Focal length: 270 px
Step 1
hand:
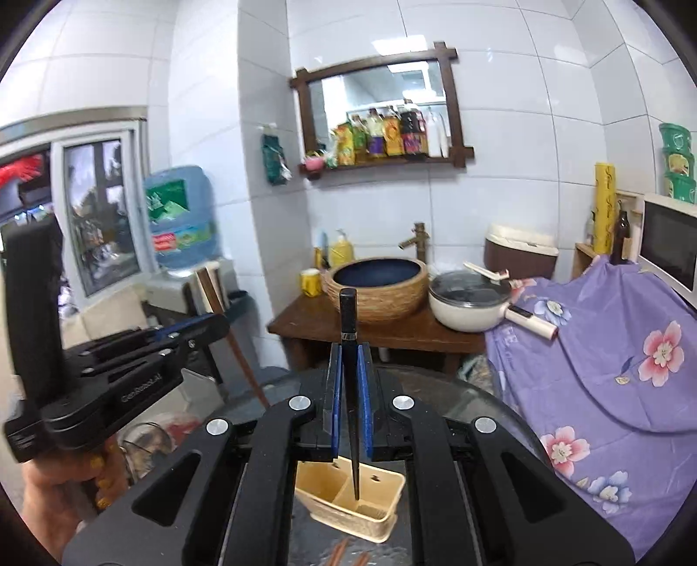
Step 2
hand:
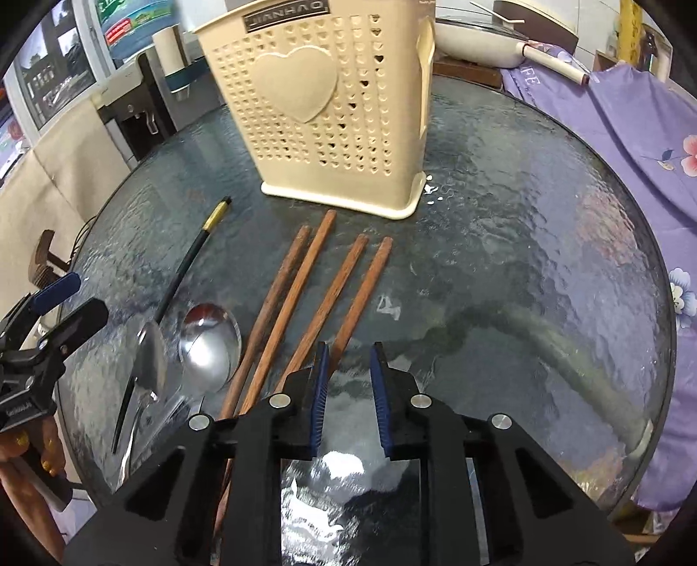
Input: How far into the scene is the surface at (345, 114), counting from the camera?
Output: 12.8 cm
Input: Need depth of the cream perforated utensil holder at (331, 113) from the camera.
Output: 13.1 cm
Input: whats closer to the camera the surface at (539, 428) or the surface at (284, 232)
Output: The surface at (539, 428)
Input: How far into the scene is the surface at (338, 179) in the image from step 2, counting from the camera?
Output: 17.7 cm
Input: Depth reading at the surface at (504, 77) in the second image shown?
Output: 43.7 cm
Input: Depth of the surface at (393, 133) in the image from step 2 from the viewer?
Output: 12.8 cm
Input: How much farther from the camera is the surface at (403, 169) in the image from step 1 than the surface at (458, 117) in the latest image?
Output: 78.9 cm
